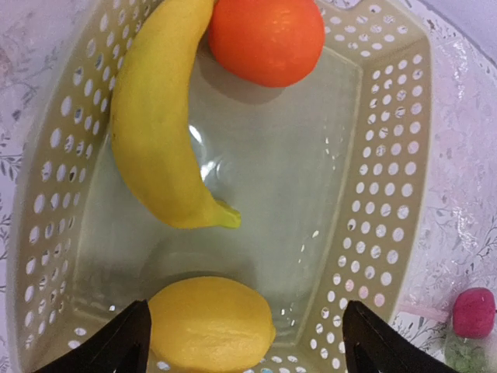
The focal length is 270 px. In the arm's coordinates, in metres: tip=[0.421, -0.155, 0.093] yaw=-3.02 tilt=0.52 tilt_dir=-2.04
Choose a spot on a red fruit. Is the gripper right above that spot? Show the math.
Red fruit: at (268, 42)
Where the gripper would land: (207, 254)
Error right in the image ≈ 0.024 m
Error up in the image ≈ 0.127 m
Image right, in the arm's axes = (cos(yaw), sin(yaw)) = (cos(-3.02), sin(-3.02)) = (-0.993, -0.121)
Image up, in the arm's axes = (-sin(yaw), cos(yaw)) = (0.121, -0.993)
Move = error right × image right + error up × image up = 0.024 × (-0.993, -0.121) + 0.127 × (0.121, -0.993) = (-0.008, -0.129) m
Goal = tip + move = (0.421, -0.155) + (-0.008, -0.129) = (0.413, -0.284) m
Distance to move = √((-0.008)² + (-0.129)²) = 0.129 m
Lined up (within 0.02 m)? 0.129 ≥ 0.02, so no
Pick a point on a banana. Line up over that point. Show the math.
Banana: at (154, 155)
Where the gripper would land: (207, 254)
Error right in the image ≈ -0.034 m
Error up in the image ≈ 0.064 m
Image right, in the arm's axes = (cos(yaw), sin(yaw)) = (cos(-3.02), sin(-3.02)) = (-0.993, -0.121)
Image up, in the arm's axes = (-sin(yaw), cos(yaw)) = (0.121, -0.993)
Move = error right × image right + error up × image up = -0.034 × (-0.993, -0.121) + 0.064 × (0.121, -0.993) = (0.042, -0.059) m
Goal = tip + move = (0.421, -0.155) + (0.042, -0.059) = (0.463, -0.214) m
Distance to move = √(0.042² + (-0.059)²) = 0.072 m
Lined up before moving (within 0.02 m)? 0.072 ≥ 0.02, so no
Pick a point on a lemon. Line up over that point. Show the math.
Lemon: at (213, 322)
Where the gripper would land: (207, 254)
Error right in the image ≈ -0.007 m, ignoring height (the point only appears right of the landing spot because of the viewpoint)
Error up in the image ≈ -0.024 m
Image right, in the arm's axes = (cos(yaw), sin(yaw)) = (cos(-3.02), sin(-3.02)) = (-0.993, -0.121)
Image up, in the arm's axes = (-sin(yaw), cos(yaw)) = (0.121, -0.993)
Move = error right × image right + error up × image up = -0.007 × (-0.993, -0.121) + (-0.024) × (0.121, -0.993) = (0.004, 0.025) m
Goal = tip + move = (0.421, -0.155) + (0.004, 0.025) = (0.425, -0.130) m
Distance to move = √(0.004² + 0.025²) = 0.025 m
Lined up before moving (within 0.02 m)? 0.025 ≥ 0.02, so no
